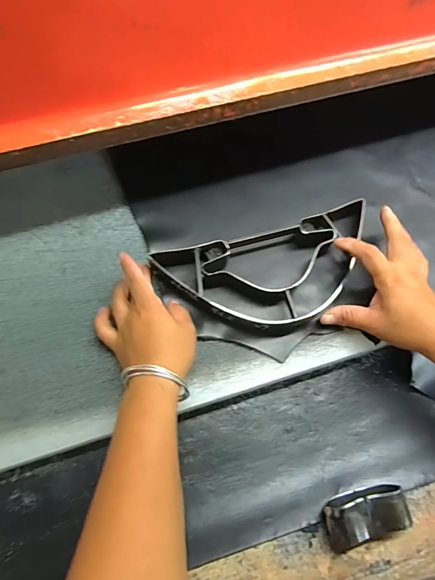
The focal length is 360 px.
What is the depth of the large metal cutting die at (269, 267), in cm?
41.9
